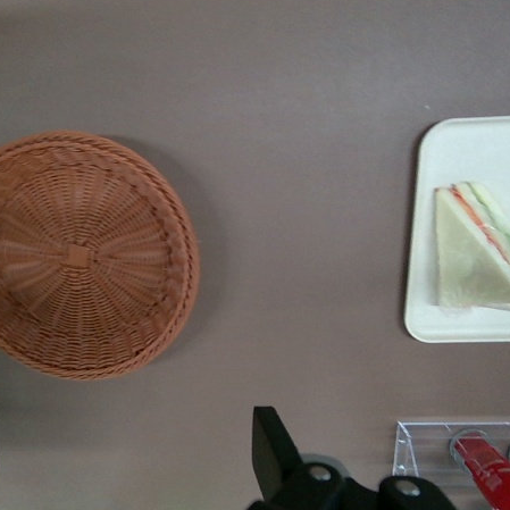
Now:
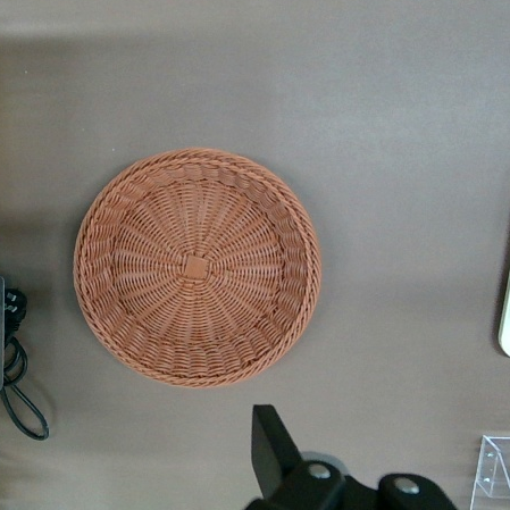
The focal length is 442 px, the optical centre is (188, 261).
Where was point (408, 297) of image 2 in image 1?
[306, 279]
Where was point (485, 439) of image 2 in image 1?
[400, 425]
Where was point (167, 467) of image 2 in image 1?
[78, 460]
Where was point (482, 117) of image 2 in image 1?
[368, 84]
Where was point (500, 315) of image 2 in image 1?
[404, 295]
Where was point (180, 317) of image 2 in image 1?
[69, 308]
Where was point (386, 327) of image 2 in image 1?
[287, 312]
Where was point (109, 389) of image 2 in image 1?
[11, 382]
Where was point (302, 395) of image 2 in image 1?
[206, 385]
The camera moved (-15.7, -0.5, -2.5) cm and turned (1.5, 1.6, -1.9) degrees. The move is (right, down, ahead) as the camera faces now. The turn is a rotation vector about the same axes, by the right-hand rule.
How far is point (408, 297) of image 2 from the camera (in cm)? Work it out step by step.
Match in image 1: (306, 279)
Lens distortion: small
Corrected for the turn = (306, 279) rotated by (-1.5, -1.6, 1.9) degrees = (292, 294)
Shift in x = 292 - 408 = -116 px
Pixels from centre = 292 - 188 = 104 px
Depth = (focal length * move right - pixels from centre * move ahead) / shift = (442 * (-15.7) - 104 * (-2.5)) / (-116) = (-6939.4 - (-260)) / (-116) = -6679.4 / (-116) = 57.6 cm
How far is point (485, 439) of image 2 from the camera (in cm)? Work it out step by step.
Match in image 1: (400, 425)
Lens distortion: small
Corrected for the turn = (400, 425) rotated by (-1.5, -1.6, 1.9) degrees = (381, 443)
Shift in x = 381 - 485 = -104 px
Pixels from centre = 381 - 188 = 193 px
Depth = (focal length * move right - pixels from centre * move ahead) / shift = (442 * (-15.7) - 193 * (-2.5)) / (-104) = (-6939.4 - (-482.5)) / (-104) = -6456.9 / (-104) = 62.1 cm
